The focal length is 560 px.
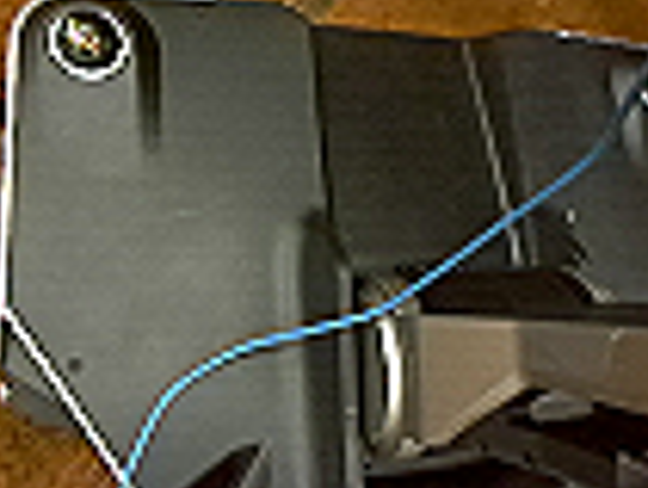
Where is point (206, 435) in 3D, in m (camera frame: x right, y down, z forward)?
(-0.077, 0.126, 0.376)

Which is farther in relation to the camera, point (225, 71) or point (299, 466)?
point (225, 71)

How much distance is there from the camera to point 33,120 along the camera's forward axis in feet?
1.304

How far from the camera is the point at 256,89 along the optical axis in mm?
442

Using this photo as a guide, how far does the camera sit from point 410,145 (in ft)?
1.677

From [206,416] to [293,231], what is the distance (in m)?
0.142

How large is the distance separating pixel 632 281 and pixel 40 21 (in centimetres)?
54.2

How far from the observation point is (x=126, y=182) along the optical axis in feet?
1.328

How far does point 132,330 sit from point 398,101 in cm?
30.7

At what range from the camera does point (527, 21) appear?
877 mm

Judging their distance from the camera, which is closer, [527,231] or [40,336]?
[40,336]

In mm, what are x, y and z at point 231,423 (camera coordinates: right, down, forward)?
(-61, 119, 380)

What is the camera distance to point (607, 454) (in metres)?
0.230

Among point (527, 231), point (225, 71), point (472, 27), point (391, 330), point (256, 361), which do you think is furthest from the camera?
point (472, 27)

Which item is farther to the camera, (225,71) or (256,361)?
(225,71)

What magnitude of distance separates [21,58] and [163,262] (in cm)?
17.7

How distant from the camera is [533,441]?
26.5 centimetres

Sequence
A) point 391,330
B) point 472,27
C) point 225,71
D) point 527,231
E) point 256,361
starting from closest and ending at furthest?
point 391,330 → point 256,361 → point 225,71 → point 527,231 → point 472,27

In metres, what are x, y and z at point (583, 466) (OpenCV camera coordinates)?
(0.110, 0.094, 0.236)

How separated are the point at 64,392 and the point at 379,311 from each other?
20.8 centimetres

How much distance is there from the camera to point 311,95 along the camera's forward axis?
17.81 inches

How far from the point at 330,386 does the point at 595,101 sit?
0.391 meters

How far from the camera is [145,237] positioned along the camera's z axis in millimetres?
400
